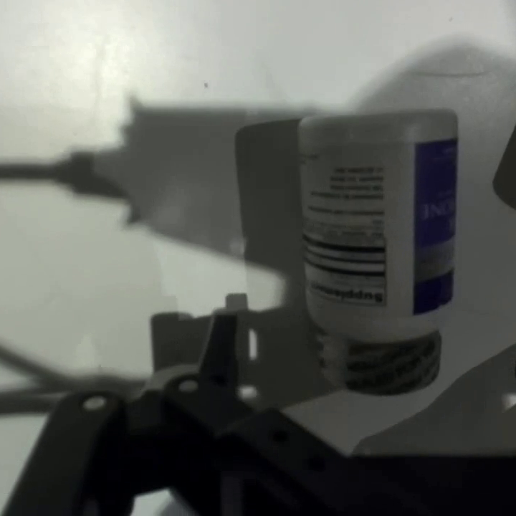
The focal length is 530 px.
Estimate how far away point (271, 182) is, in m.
0.182
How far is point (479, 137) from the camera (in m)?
0.189
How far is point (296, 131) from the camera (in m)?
0.178
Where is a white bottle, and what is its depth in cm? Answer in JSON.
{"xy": [379, 158], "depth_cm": 14.1}
